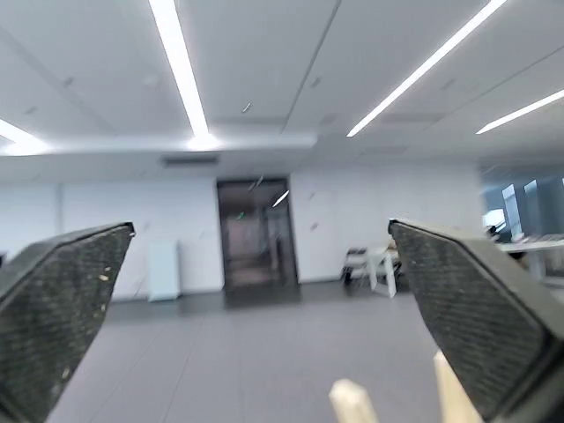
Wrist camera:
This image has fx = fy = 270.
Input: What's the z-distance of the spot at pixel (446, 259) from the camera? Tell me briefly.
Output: I'd estimate 2.5 inches.
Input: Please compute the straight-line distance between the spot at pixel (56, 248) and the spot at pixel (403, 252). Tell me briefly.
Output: Straight line: 3.7 inches.
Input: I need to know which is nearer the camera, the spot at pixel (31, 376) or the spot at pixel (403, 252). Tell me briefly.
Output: The spot at pixel (31, 376) is closest.
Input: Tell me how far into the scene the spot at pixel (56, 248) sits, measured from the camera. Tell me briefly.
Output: 2.4 inches.
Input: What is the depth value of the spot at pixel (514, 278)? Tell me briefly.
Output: Somewhere near 2.1 inches.
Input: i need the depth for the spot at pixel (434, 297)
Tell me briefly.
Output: 2.8 inches.
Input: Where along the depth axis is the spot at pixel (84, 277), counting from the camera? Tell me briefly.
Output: Maybe 2.8 inches.
